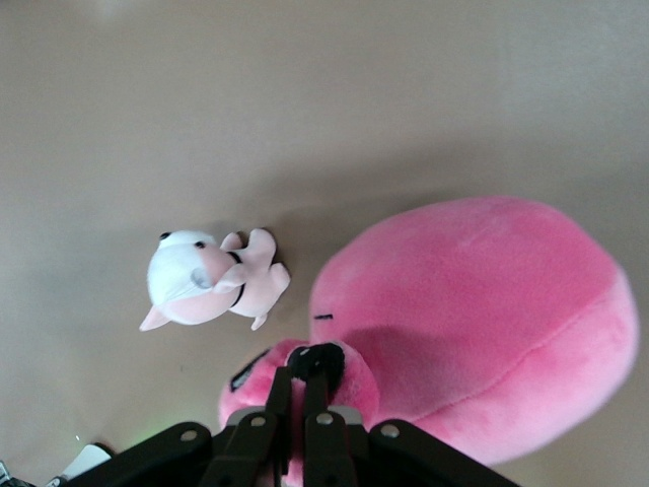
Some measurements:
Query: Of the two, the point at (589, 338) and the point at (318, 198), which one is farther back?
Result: the point at (318, 198)
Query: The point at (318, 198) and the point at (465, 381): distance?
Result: approx. 14.4 inches
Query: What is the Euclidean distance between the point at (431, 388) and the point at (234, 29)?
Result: approx. 18.9 inches
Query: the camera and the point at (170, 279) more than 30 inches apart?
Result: no
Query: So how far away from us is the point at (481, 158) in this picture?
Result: approx. 16.3 inches
